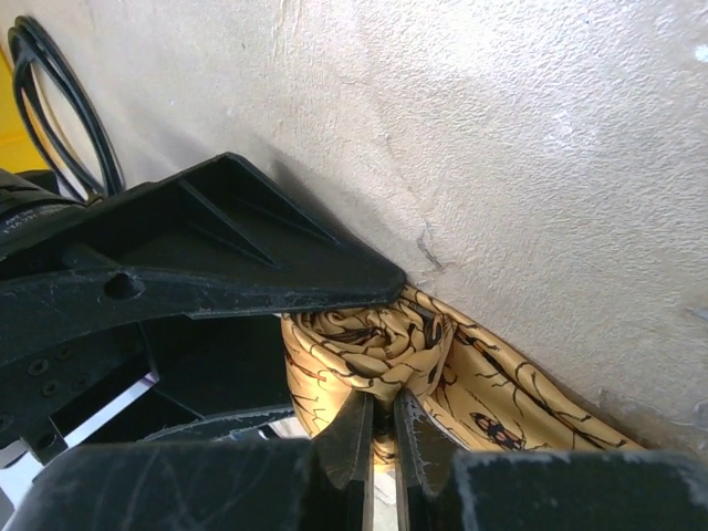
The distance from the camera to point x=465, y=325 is six inches.
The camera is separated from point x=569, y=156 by four inches.
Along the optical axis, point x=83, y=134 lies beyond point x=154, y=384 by seven inches.
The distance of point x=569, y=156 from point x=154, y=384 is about seven inches.
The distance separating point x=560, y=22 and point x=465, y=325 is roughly three inches.
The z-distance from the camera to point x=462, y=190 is five inches.
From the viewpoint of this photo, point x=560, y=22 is three inches away.
